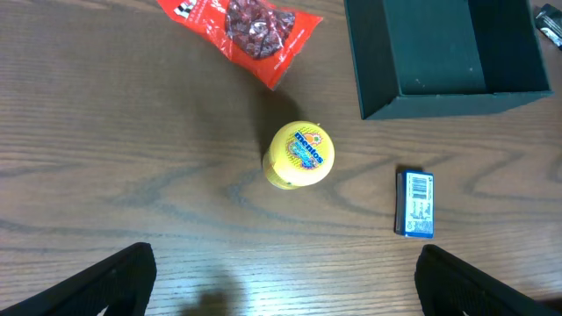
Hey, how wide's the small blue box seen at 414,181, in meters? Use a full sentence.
Side to side, the width of the small blue box seen at 414,181 is about 0.041 meters.
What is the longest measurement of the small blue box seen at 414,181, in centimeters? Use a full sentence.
At full length, the small blue box seen at 414,181 measures close to 7.5 centimeters.
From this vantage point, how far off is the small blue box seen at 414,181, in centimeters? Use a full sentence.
The small blue box seen at 414,181 has a depth from the camera of 33.3 centimeters.
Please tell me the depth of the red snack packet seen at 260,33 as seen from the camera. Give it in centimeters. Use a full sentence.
The estimated depth of the red snack packet seen at 260,33 from the camera is 32.0 centimeters.
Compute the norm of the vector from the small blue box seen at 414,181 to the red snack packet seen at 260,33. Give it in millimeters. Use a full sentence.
The small blue box seen at 414,181 and the red snack packet seen at 260,33 sit about 246 millimeters from each other.
